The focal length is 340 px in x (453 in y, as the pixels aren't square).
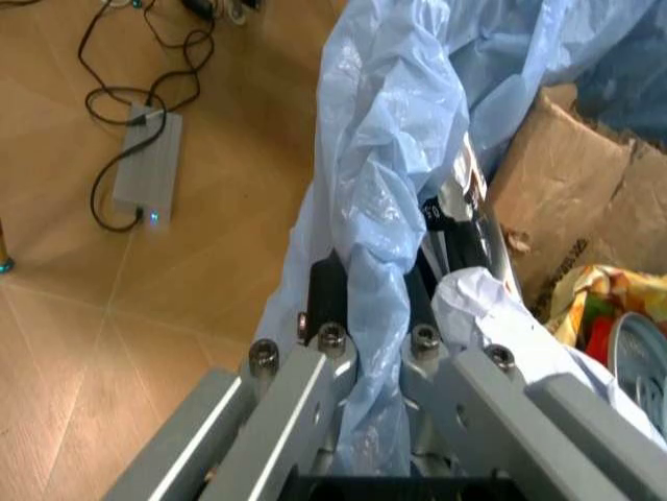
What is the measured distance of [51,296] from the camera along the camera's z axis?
746 mm

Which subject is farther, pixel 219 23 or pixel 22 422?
pixel 219 23

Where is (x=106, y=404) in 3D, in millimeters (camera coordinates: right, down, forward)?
(-478, 241, 715)

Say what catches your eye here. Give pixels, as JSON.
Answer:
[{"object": "bag", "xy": [375, 304]}]

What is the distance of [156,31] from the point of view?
1.145m

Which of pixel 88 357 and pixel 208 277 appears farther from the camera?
pixel 208 277

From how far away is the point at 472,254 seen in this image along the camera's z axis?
121 mm

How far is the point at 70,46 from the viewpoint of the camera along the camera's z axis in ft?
3.261

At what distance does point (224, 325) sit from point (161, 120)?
49.4 cm

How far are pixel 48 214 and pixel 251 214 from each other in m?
0.492

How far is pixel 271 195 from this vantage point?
1.081 metres

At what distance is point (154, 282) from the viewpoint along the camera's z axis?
0.845m

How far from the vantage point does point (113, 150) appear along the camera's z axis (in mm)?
926

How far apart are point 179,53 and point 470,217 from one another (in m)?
1.278

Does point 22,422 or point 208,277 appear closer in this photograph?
point 22,422

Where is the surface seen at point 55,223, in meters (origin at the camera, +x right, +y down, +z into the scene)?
(-0.661, -0.053, 0.804)

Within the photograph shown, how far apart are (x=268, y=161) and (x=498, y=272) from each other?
3.506 ft

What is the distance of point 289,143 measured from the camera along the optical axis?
119.2 centimetres
